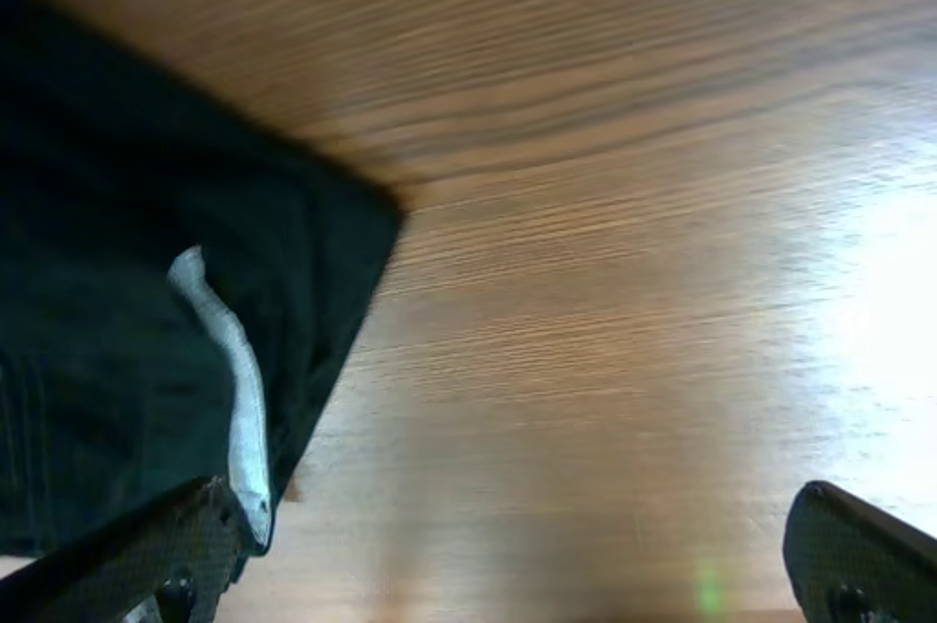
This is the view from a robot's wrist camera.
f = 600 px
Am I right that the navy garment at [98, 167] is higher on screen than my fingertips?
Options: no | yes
yes
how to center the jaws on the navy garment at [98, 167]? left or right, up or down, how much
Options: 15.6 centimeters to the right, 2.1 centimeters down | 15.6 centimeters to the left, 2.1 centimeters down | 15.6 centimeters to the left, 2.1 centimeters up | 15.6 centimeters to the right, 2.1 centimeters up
15.6 centimeters to the left, 2.1 centimeters up
